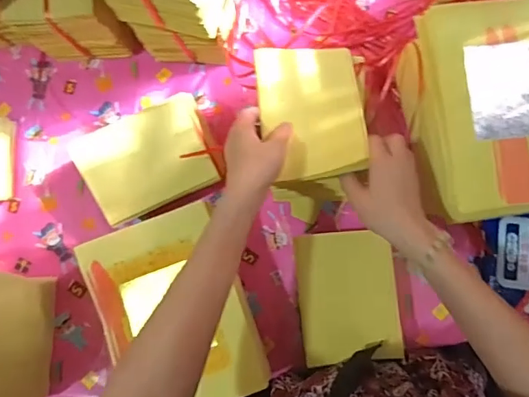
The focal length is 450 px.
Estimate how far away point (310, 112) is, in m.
0.522
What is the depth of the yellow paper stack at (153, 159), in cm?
59.6
